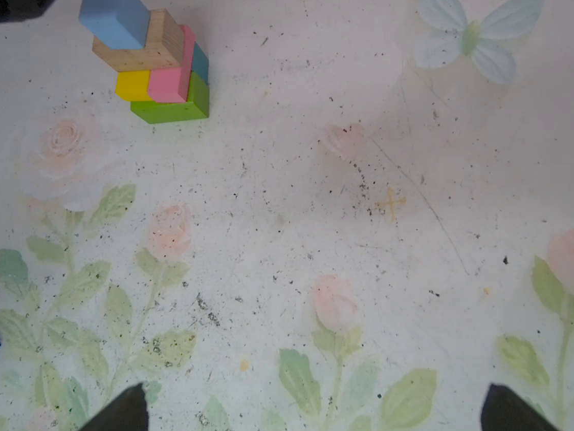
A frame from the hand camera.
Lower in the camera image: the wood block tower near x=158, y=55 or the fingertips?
The fingertips.
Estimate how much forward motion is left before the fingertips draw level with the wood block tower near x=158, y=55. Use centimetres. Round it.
23 cm.
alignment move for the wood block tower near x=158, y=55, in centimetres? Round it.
12 cm to the left, then 7 cm up.
